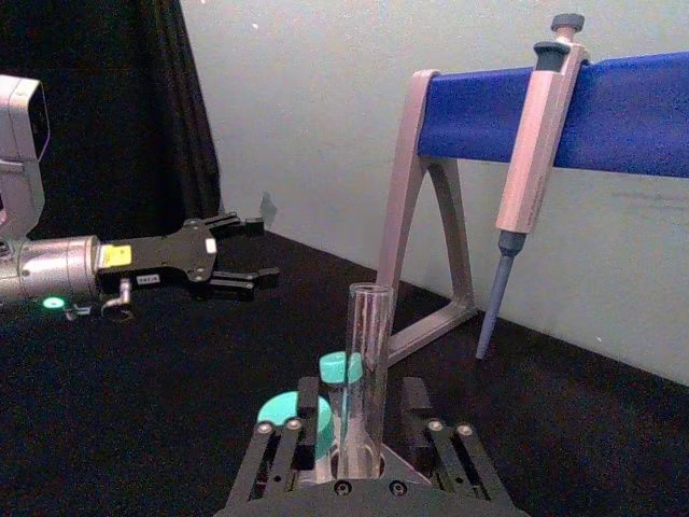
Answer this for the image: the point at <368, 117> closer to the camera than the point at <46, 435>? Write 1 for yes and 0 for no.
0
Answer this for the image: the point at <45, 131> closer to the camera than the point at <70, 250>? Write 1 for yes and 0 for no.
1
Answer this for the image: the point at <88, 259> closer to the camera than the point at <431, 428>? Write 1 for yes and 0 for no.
0
